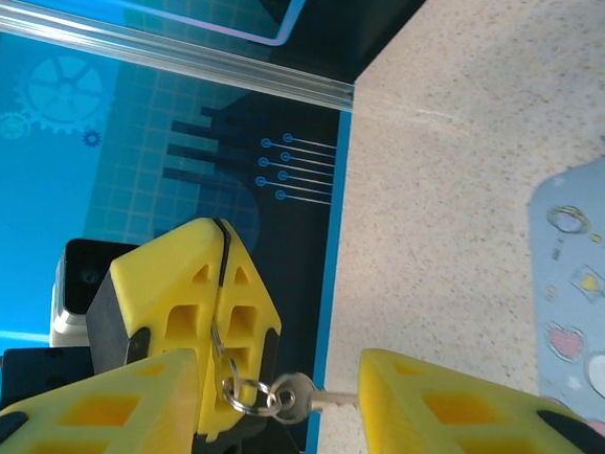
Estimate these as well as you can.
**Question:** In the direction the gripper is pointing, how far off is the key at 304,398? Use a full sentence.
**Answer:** In the pointing direction, the distance still to close between the jaws and the key at 304,398 is 18 mm.

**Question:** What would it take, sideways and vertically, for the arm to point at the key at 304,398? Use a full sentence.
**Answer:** Pointing the fingers straight at the key at 304,398 calls for a shift of 8 mm to the right and 30 mm down.

